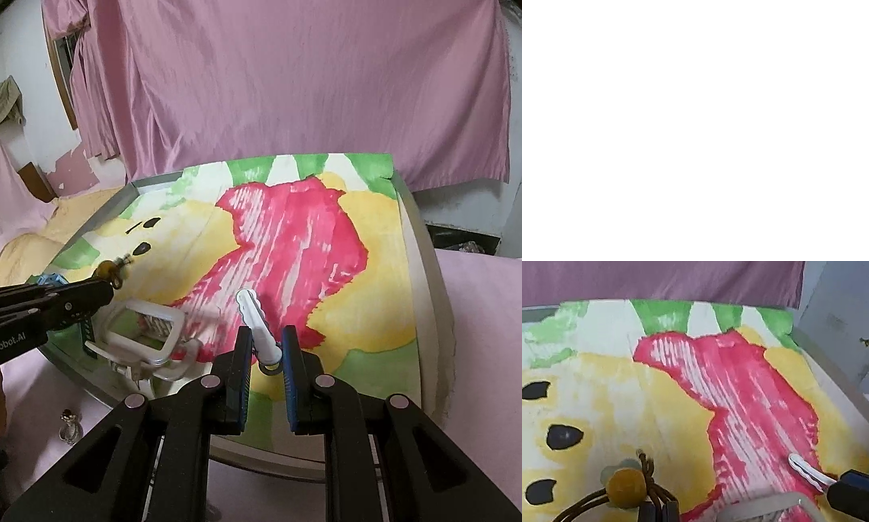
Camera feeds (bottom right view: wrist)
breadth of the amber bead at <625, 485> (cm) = 1.7
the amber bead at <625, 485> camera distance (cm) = 12.2
